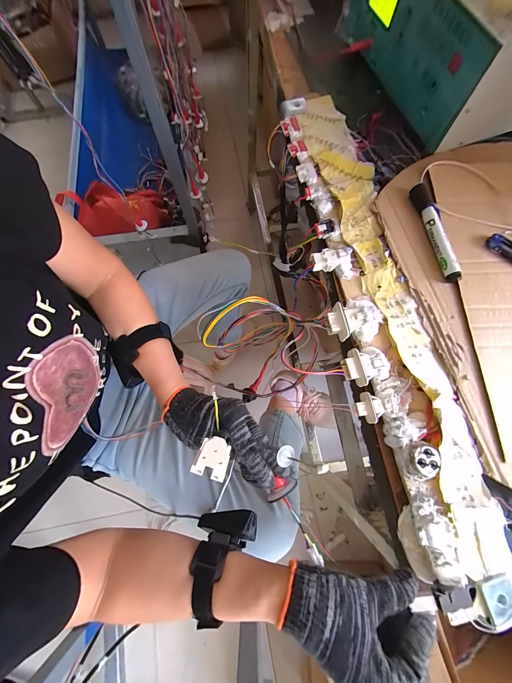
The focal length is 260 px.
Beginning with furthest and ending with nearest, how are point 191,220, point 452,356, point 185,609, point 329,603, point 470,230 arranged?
point 191,220 → point 470,230 → point 452,356 → point 185,609 → point 329,603

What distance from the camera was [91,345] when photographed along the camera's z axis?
291mm

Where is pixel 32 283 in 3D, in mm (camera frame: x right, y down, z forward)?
(-181, -46, 208)

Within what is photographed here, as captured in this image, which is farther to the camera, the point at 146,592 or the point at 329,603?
the point at 146,592

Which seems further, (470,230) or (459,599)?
(470,230)

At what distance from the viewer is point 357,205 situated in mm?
355

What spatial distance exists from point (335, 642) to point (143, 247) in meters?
0.921

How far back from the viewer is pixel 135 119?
1.236m

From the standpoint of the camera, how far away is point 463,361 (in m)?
0.293

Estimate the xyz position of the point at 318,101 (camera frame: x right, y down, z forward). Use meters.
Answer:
(0.102, -0.389, 0.418)

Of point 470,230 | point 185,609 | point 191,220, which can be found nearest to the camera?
point 185,609

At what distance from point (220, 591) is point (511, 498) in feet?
1.033

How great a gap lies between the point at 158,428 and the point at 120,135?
4.983ft

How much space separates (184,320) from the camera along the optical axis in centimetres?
61.9

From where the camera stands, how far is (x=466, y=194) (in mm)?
355

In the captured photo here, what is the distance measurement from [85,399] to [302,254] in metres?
0.441

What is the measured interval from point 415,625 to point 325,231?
41.0 cm

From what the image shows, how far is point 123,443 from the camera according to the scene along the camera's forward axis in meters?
0.451

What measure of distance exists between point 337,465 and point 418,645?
0.589 metres

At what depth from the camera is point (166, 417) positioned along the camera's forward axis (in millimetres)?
303

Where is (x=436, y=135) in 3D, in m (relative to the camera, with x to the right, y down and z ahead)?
(0.265, -0.301, 0.376)

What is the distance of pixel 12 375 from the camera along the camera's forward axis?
20.7 centimetres
